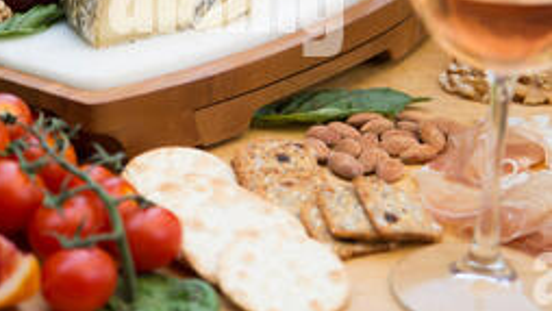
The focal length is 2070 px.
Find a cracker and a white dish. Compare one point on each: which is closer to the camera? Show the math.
Cracker: pixel (283, 279), depth ≈ 102.2 cm
White dish: pixel (181, 51), depth ≈ 116.9 cm
Compare the depths: 102.2 < 116.9
Closer to the camera: cracker
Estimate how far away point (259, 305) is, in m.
1.01
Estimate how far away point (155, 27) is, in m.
1.18
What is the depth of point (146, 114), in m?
1.14
